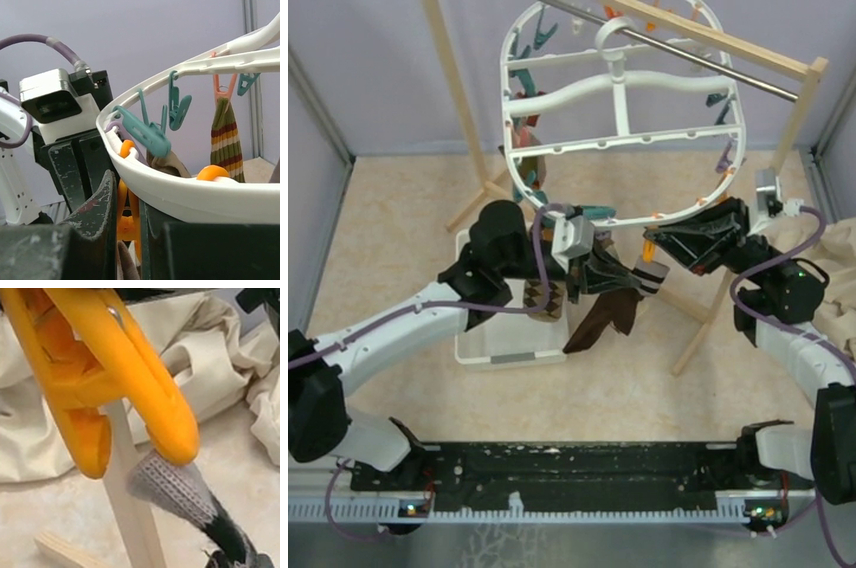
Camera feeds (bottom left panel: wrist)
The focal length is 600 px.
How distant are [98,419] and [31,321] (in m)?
0.03

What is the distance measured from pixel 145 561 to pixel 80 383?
0.31m

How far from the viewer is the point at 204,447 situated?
1.984 ft

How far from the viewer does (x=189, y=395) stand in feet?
1.88

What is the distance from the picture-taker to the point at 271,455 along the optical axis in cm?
56.5

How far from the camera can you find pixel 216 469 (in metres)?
0.58

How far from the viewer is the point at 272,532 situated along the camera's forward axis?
510 millimetres

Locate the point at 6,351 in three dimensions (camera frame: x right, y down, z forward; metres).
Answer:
(-0.123, -0.070, 0.605)

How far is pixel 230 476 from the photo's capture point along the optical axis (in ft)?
1.87

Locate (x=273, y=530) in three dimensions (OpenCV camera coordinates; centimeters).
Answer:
(11.9, 9.0, 51.3)

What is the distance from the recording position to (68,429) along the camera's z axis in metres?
0.12

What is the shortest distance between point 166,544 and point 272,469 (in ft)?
0.43

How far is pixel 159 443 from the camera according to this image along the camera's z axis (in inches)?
4.57

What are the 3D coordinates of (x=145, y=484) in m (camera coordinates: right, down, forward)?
(0.001, 0.011, 0.121)

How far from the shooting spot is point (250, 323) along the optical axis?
2.273 feet

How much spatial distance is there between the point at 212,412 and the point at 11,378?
0.20 metres

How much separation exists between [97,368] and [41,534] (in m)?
0.46

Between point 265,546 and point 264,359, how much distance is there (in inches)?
7.79
